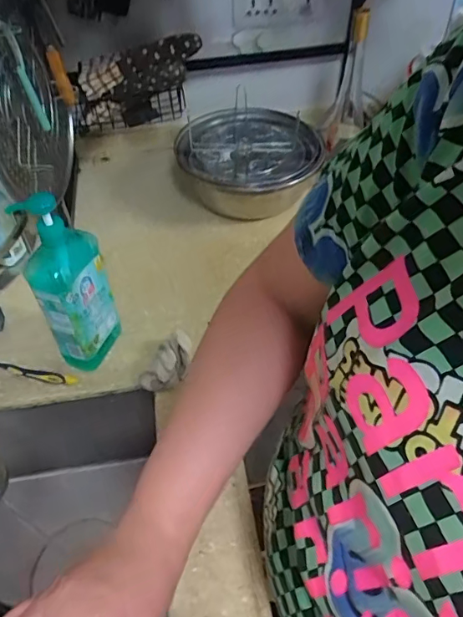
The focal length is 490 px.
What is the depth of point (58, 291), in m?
0.640
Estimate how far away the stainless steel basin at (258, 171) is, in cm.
97.7
